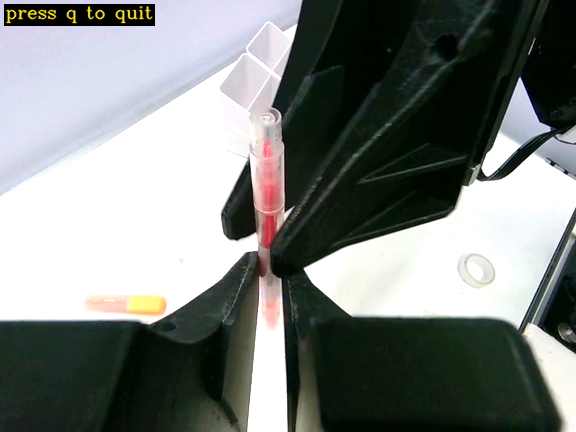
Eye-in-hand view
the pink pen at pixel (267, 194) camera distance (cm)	12
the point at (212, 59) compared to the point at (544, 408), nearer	point at (544, 408)
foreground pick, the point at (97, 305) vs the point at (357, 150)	point at (357, 150)
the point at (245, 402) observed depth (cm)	10
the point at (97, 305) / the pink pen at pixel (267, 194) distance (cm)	43
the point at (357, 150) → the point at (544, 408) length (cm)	8
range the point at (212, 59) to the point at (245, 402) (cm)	75
